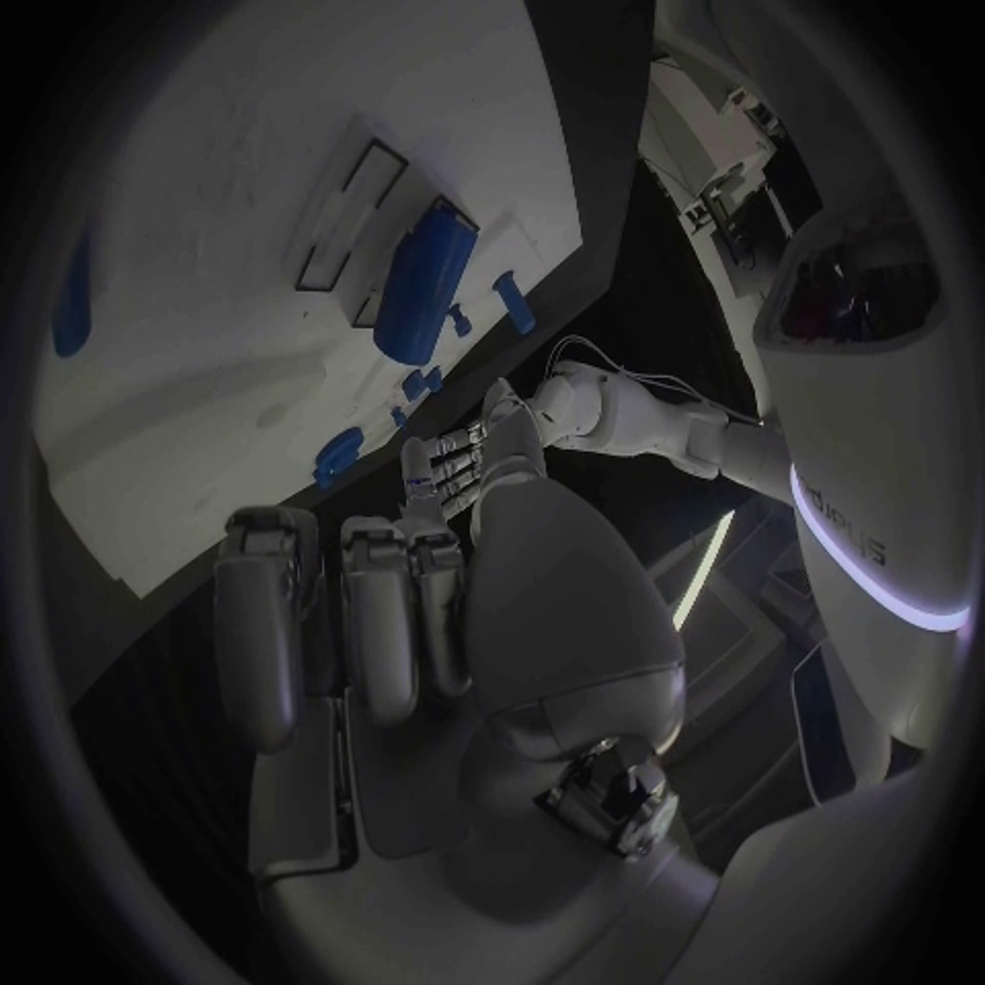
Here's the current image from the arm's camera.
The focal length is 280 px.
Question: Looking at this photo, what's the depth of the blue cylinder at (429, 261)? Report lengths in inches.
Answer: 4.0 inches

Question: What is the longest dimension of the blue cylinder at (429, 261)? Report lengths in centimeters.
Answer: 6.2 centimeters

